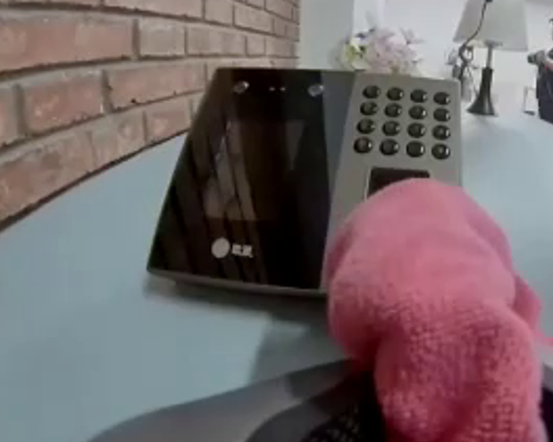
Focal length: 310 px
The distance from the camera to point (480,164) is 34.1 cm.
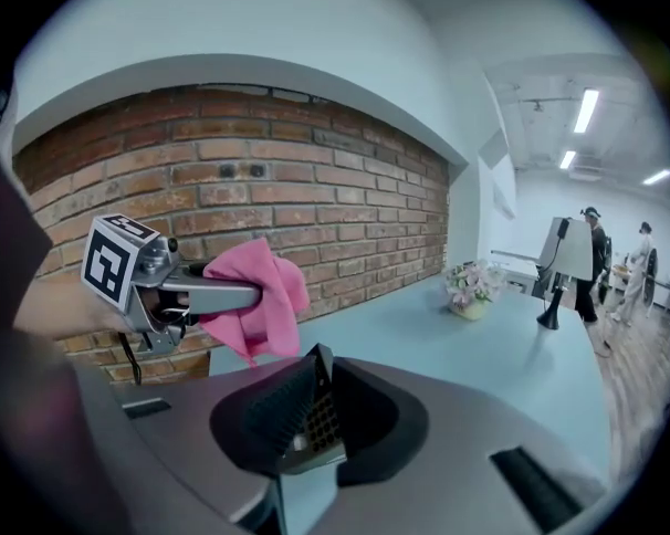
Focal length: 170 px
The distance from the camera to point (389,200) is 59.8 cm.
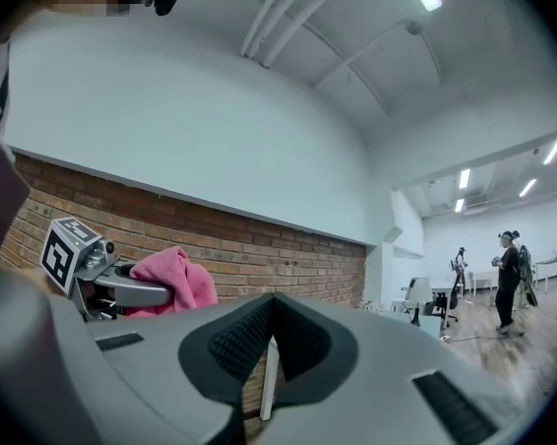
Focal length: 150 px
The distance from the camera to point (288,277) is 91.5 cm.
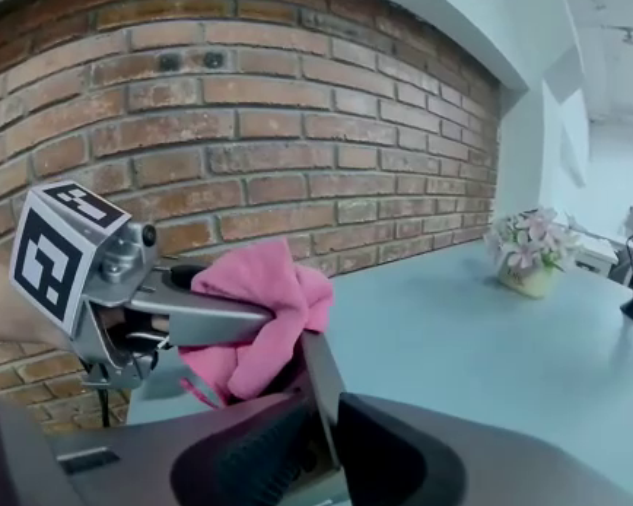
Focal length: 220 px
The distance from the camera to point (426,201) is 58.8 cm.
